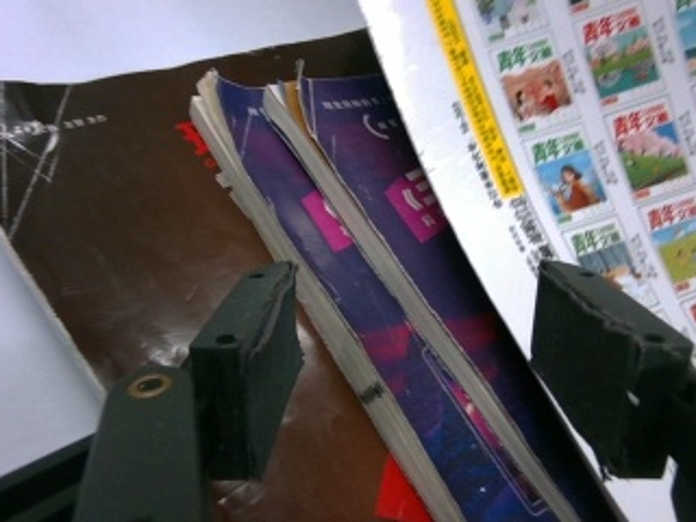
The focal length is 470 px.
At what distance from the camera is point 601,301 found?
81 mm

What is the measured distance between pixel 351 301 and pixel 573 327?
78 mm

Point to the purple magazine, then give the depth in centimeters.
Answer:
[396,283], 15.9 centimeters

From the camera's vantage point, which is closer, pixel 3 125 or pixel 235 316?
pixel 235 316

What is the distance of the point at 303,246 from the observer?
0.157 metres

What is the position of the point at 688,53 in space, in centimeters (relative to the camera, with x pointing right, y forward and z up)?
(13.5, 17.7, 8.2)

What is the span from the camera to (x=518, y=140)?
0.593 feet

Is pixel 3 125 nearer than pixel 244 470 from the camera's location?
No

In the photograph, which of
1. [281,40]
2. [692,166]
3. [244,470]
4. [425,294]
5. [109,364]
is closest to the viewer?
[244,470]

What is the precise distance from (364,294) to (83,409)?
8.5 centimetres

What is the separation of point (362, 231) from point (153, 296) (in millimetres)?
70

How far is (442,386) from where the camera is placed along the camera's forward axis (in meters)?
0.148

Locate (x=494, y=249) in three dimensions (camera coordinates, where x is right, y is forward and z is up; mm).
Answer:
(54, 171, 4)

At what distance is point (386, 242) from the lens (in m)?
0.162

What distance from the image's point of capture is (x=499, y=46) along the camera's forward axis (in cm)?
18.3

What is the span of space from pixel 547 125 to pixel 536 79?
19 millimetres

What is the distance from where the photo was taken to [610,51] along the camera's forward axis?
180 millimetres

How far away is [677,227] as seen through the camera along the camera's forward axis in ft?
0.580
